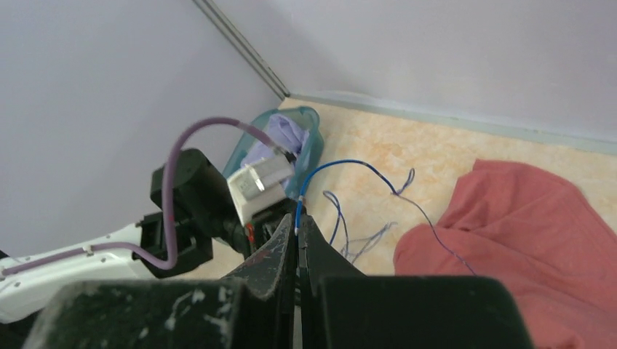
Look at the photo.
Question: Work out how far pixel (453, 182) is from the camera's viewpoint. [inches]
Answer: Maybe 22.0 inches.

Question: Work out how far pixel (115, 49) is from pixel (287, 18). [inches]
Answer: They're about 15.8 inches apart.

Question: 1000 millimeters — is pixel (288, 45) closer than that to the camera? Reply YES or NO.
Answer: YES

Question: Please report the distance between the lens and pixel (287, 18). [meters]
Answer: Pixel (287, 18) sits about 0.700 meters away.

